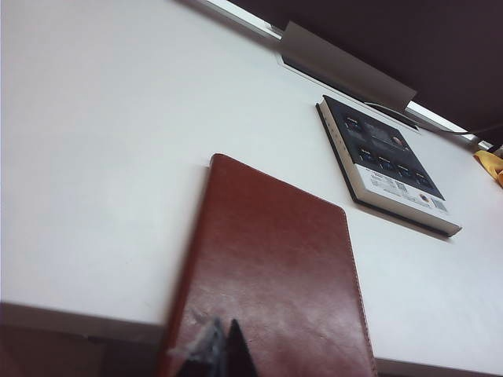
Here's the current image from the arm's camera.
From the tips of the fingers, how far forward along the approach axis is the red book seen at column 271, row 283?
roughly 5 inches
Which way should the end effector shift to line up with the red book seen at column 271, row 283, left or right?
right
